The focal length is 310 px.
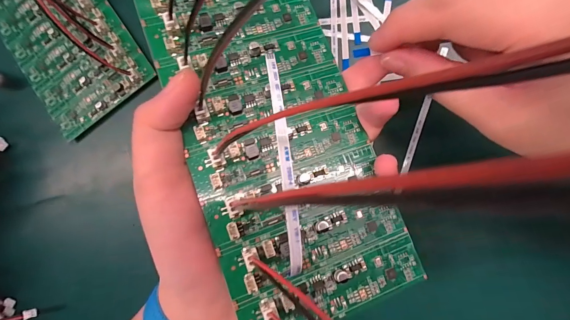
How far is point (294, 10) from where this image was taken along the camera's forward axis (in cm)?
15.6

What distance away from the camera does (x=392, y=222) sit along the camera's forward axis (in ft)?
0.46

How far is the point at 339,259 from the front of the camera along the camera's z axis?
0.437ft

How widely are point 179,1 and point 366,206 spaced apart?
0.13 meters

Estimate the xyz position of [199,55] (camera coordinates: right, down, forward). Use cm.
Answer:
(-3.8, -4.7, 13.8)

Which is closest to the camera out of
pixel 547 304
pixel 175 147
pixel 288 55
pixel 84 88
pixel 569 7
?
pixel 569 7

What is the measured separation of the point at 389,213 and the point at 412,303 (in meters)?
0.09

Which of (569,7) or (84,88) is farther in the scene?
(84,88)

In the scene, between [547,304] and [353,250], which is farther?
[547,304]

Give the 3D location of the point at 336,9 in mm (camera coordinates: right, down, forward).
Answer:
(35, -102, 206)

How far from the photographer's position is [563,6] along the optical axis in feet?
0.27

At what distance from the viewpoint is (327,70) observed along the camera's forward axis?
0.498 feet

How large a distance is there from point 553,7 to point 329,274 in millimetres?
116

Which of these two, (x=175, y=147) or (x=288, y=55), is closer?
(x=175, y=147)

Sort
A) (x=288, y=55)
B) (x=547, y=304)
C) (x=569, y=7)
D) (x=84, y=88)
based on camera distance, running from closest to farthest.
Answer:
(x=569, y=7) → (x=288, y=55) → (x=547, y=304) → (x=84, y=88)

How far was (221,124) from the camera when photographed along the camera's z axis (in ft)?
0.45

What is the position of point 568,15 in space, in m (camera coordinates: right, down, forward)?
(0.077, -0.039, 0.082)

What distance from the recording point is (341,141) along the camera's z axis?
14.5cm

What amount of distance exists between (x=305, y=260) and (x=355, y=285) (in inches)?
0.97

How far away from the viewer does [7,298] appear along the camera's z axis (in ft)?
0.74

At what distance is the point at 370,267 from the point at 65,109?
230mm

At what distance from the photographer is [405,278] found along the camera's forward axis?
13.6 centimetres

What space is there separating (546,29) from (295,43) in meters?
0.10
